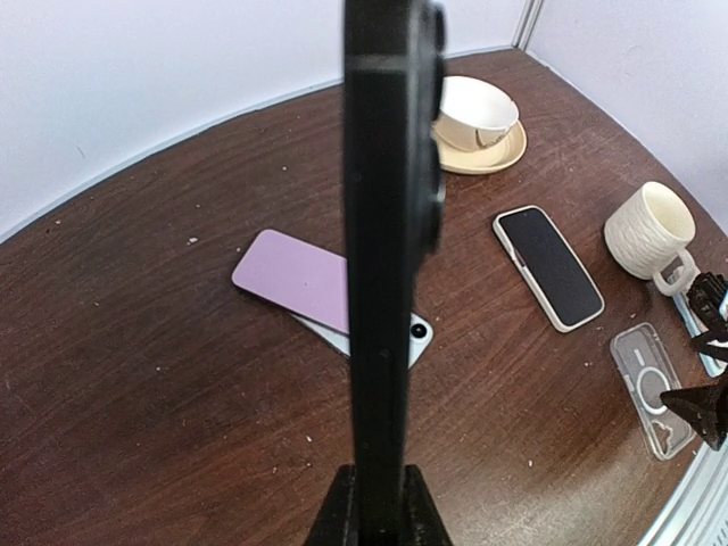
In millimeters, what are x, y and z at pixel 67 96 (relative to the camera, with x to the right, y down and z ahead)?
(-367, -226, 318)

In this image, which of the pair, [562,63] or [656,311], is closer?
[656,311]

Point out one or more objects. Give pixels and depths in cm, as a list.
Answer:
- black phone (393, 228): 3.8 cm
- purple phone (290, 276): 34.9 cm

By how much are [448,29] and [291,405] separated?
680mm

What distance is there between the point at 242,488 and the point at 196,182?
1.115 ft

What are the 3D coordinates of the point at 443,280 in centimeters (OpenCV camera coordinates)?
(6.9, -0.5, 38.1)

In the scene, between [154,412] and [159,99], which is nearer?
[154,412]

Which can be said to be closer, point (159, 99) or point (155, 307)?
point (155, 307)

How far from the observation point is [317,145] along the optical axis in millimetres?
460

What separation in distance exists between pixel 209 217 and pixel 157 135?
0.619 feet

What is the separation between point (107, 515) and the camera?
236 mm

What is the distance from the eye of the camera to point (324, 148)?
1.505 ft

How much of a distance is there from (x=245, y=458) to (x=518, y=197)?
41.7cm

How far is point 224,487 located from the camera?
0.267 metres

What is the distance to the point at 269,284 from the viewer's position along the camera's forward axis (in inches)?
13.51

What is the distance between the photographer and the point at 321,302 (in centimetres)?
34.0

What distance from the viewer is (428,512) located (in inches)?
2.72

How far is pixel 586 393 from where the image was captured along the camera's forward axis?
0.334 m
